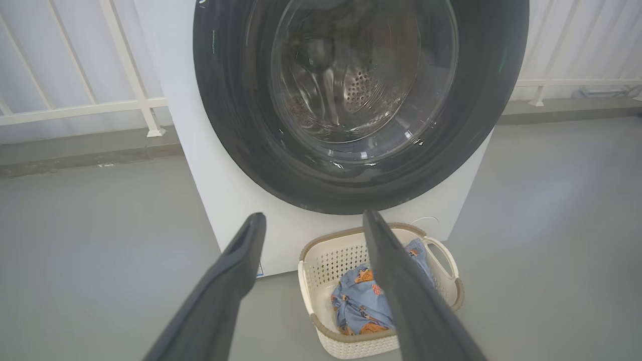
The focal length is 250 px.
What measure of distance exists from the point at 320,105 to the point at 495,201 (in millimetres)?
764

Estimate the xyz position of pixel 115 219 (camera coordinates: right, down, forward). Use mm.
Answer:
(-658, 148, 770)

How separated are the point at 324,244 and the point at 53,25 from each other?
106.4cm

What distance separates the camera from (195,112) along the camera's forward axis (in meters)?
0.357

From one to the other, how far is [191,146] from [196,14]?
187 mm

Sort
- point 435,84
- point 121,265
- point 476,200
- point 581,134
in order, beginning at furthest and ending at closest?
point 581,134 > point 476,200 > point 121,265 > point 435,84

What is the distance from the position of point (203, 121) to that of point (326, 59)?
214 millimetres

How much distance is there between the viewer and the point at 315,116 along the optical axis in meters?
0.436

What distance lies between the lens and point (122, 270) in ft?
2.004

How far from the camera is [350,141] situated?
0.480 metres

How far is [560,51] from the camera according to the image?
119.1cm

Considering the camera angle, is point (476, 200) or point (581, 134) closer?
point (476, 200)

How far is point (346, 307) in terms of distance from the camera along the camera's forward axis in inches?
18.83

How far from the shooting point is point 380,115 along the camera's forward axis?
1.538 feet

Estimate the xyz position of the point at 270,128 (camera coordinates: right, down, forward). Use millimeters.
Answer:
(-76, -70, 378)

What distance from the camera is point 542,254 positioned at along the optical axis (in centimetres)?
64.4

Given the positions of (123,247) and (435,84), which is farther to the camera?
(123,247)

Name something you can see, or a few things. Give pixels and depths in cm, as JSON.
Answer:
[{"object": "white railing", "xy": [77, 111], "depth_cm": 88.7}]
